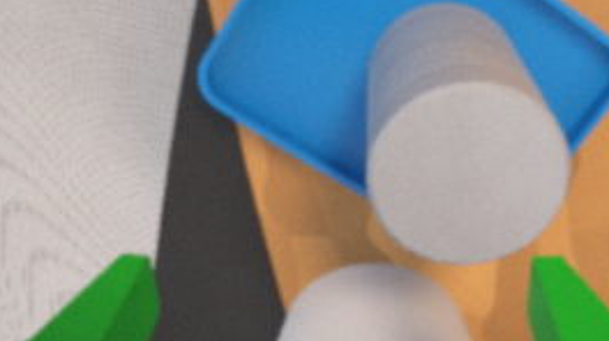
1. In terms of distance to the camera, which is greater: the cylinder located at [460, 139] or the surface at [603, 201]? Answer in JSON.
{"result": "surface at [603, 201]"}
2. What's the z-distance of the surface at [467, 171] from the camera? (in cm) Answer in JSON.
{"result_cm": 15.5}
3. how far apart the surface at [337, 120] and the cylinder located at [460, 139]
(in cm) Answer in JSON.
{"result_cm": 7.9}
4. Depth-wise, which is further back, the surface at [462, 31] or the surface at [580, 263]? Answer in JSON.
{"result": "surface at [580, 263]"}
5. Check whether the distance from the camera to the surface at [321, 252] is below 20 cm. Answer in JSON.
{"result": false}
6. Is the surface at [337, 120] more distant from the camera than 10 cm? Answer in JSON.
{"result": true}
